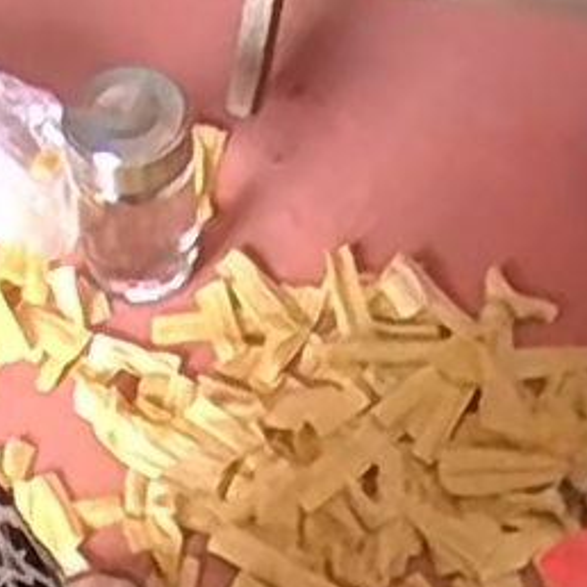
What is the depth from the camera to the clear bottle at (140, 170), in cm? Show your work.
Edges: (118, 66), (151, 303)
Actual size across the line of sight ≈ 14.9 cm
Size in the image = √((151 − 118)² + (303 − 66)²) = 239 px
Focal length ≈ 1450 px
Distance = focal length × actual size ÷ size in the image = 1450 × 14.9 ÷ 239 = 90.4 cm
